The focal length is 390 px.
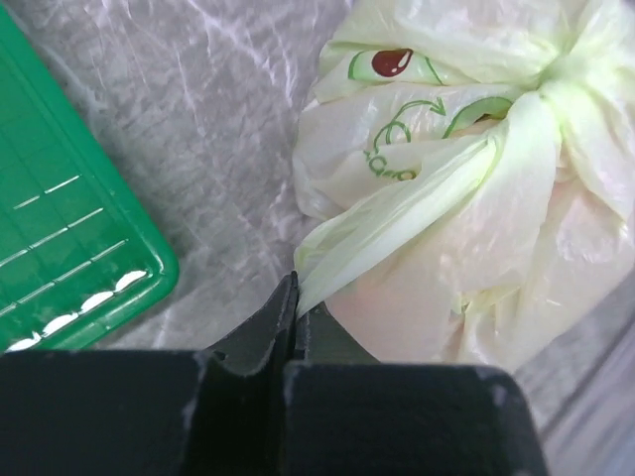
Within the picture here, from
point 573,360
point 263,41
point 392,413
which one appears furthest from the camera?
point 573,360

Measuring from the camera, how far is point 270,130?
1.023 feet

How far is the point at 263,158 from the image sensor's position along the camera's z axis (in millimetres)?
307

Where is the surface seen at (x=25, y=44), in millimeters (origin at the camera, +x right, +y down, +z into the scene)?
(-161, -109, 213)

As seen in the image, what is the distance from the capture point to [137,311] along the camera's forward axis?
0.701ft

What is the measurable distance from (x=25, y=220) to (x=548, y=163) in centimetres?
30.0

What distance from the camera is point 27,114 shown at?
262 millimetres

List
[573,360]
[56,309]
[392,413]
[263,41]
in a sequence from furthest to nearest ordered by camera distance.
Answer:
[573,360] → [263,41] → [56,309] → [392,413]

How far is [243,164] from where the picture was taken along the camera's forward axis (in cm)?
30.2

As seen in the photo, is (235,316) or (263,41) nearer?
(235,316)

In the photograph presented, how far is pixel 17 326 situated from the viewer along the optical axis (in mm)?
245

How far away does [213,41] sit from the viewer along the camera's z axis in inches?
12.14

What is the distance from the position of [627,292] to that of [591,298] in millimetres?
312

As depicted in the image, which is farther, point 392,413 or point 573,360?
point 573,360

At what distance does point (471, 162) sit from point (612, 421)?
38.6 cm

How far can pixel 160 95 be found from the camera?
0.955 ft

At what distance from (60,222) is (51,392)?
274 mm

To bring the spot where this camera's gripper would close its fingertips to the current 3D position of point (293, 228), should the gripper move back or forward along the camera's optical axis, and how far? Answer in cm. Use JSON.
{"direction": "forward", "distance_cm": 15.7}

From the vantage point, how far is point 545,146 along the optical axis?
0.454ft

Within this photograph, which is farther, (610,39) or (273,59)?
(273,59)

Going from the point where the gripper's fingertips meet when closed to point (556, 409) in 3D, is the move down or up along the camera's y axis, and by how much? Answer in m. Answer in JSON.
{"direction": "down", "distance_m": 0.138}

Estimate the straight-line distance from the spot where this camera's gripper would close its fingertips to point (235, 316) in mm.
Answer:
152

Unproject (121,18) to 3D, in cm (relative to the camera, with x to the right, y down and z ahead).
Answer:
(-14.7, -16.8, 29.1)

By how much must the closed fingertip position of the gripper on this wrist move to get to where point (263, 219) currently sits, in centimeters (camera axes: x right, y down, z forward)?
(-3.5, -3.4, 15.2)

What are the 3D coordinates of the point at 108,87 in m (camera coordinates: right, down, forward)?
(-0.152, -0.112, 0.282)

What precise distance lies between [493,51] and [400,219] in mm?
91

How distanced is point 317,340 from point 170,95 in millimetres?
270
